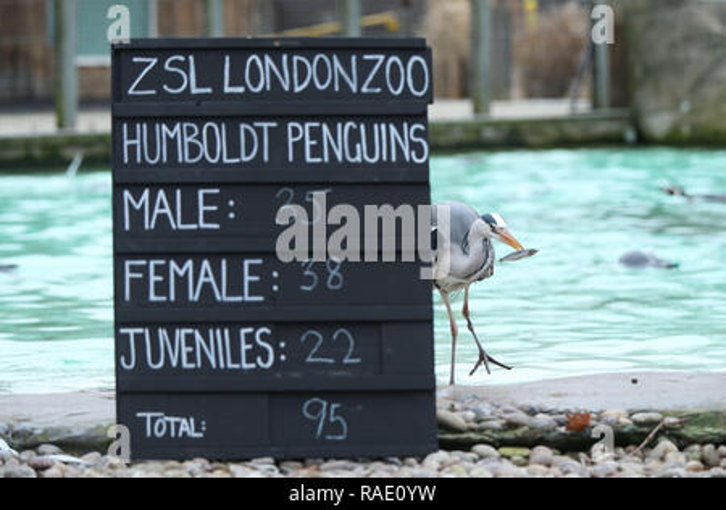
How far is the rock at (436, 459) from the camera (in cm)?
818.7
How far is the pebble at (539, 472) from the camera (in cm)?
800.8
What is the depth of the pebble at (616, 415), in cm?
860.9
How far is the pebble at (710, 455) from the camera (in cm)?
839.8
